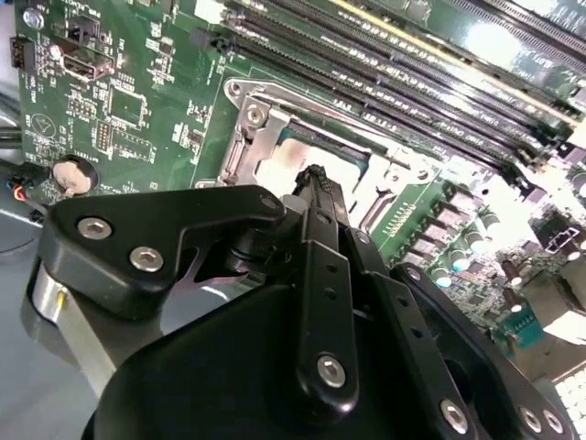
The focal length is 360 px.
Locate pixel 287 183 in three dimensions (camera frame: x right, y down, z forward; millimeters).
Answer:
(-2, -16, 180)

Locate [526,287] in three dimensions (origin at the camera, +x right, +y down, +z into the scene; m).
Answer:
(0.133, 0.040, 0.204)

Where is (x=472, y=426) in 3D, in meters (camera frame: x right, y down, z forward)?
(0.033, 0.038, 0.066)

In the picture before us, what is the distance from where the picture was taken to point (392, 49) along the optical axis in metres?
0.141

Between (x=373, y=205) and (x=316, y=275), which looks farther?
(x=373, y=205)

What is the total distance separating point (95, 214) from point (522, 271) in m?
0.207

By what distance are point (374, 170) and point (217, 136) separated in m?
0.076

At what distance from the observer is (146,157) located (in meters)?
0.186

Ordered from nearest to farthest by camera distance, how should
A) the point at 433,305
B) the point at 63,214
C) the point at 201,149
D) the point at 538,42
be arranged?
the point at 63,214 < the point at 433,305 < the point at 538,42 < the point at 201,149

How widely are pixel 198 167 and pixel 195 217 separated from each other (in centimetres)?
9.9

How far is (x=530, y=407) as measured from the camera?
84 mm

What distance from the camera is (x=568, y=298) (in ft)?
0.598

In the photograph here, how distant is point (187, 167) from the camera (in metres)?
0.186

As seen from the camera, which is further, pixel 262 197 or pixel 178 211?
pixel 262 197

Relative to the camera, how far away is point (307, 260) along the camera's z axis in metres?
0.093

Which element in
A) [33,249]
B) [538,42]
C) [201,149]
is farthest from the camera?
[33,249]

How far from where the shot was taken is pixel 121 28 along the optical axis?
151mm

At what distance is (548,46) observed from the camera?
0.436ft

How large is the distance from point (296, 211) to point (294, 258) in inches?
1.22

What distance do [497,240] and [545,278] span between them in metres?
0.038

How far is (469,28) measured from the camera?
135 mm

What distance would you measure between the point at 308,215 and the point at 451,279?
5.00 inches

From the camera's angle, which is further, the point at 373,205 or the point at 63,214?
the point at 373,205
